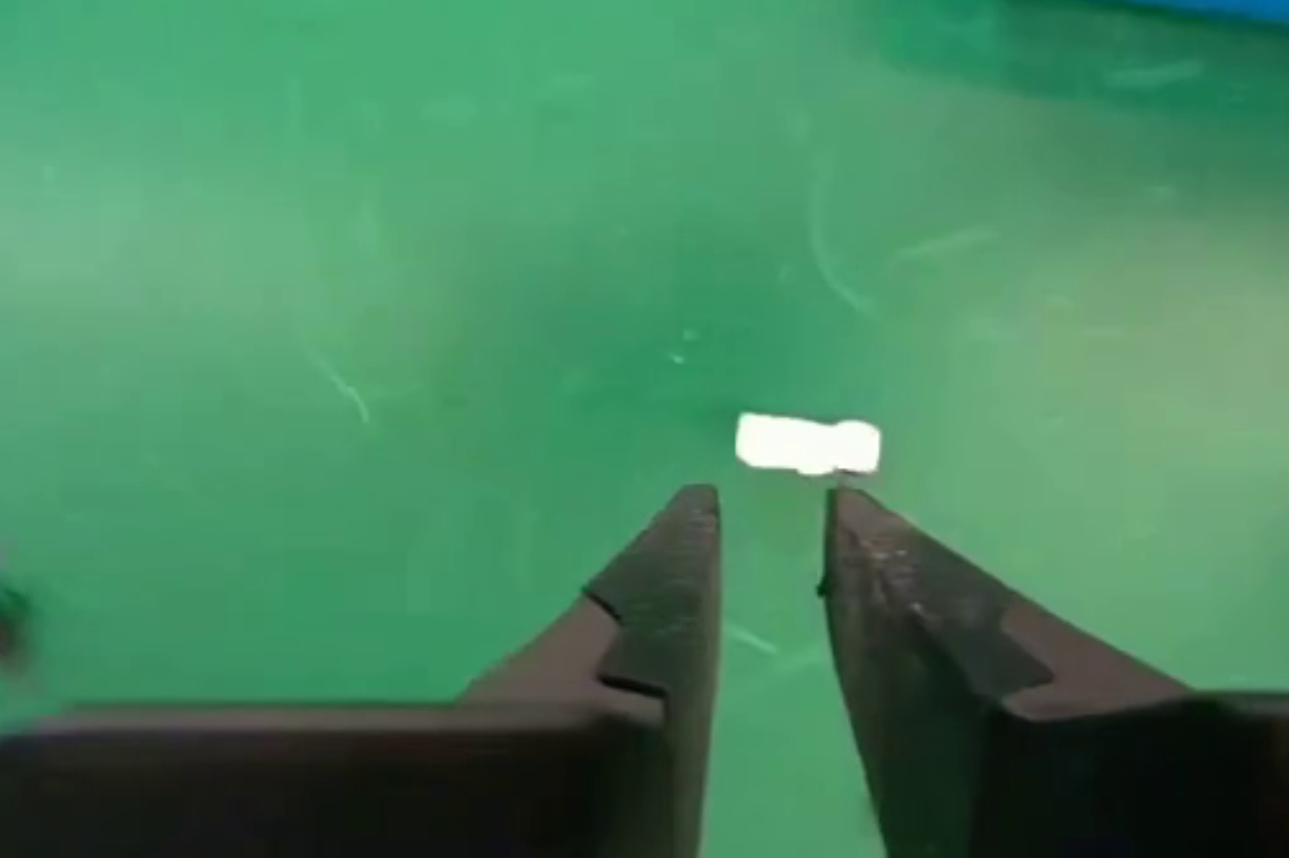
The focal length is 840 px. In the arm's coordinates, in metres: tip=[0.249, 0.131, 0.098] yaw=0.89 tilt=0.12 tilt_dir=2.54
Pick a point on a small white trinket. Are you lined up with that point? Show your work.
Small white trinket: at (808, 444)
Going straight down, the gripper lands at: (762, 369)
Error right in the image ≈ 0.012 m
Error up in the image ≈ -0.020 m
Image right, in the arm's axes = (cos(yaw), sin(yaw)) = (cos(0.89), sin(0.89)) = (0.629, 0.777)
Image up, in the arm's axes = (-sin(yaw), cos(yaw)) = (-0.777, 0.629)
Move = error right · image right + error up · image up = 0.012 · (0.629, 0.777) + (-0.020) · (-0.777, 0.629) = (0.023, -0.003) m
Goal = tip + move = (0.249, 0.131) + (0.023, -0.003) = (0.272, 0.128) m
Length of the move = √(0.023² + (-0.003)²) = 0.023 m
Lined up (within 0.02 m)? 0.023 ≥ 0.02, so no
